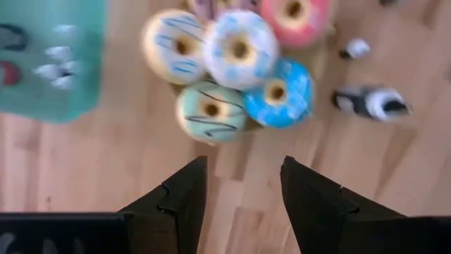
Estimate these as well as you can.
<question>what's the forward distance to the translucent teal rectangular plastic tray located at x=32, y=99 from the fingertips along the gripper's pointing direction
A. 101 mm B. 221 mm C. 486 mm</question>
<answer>B.</answer>
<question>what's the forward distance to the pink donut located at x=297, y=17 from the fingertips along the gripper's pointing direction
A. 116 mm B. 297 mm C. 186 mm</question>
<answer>C.</answer>
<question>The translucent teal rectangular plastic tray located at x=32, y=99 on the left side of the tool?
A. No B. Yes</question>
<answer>B.</answer>
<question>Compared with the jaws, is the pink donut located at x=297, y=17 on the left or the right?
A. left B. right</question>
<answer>B.</answer>
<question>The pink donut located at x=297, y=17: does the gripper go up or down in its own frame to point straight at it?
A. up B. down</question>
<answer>A.</answer>
